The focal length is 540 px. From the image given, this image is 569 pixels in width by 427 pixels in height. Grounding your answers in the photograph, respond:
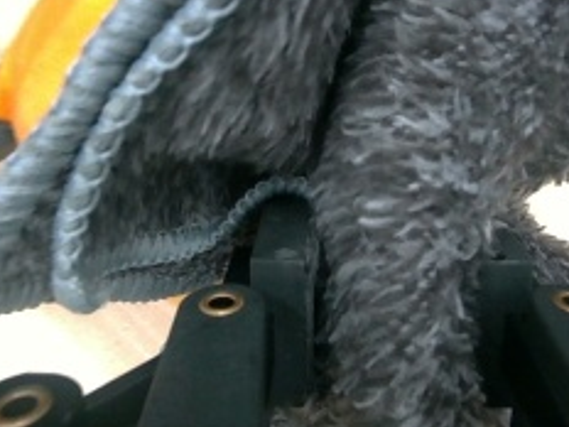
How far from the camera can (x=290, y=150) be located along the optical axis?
0.085m

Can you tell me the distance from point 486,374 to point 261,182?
4.5cm

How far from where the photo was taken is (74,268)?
0.255 ft

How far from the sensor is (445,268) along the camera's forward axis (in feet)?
0.234

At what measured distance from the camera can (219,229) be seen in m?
0.090

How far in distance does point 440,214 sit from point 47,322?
16.3 centimetres

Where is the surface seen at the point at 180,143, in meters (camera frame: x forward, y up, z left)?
(0.076, 0.010, 0.015)

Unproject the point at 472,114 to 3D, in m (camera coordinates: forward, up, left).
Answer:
(0.071, 0.014, -0.026)

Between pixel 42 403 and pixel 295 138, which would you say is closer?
pixel 42 403

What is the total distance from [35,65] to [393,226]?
0.101m

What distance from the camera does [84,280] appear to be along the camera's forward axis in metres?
0.080

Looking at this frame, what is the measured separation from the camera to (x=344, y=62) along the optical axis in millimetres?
79

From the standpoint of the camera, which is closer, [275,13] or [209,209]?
[275,13]

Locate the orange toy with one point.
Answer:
[62,1]

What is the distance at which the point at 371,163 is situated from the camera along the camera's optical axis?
0.241 ft

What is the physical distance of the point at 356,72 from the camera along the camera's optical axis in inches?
3.01

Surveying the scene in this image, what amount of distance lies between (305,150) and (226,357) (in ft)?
0.121
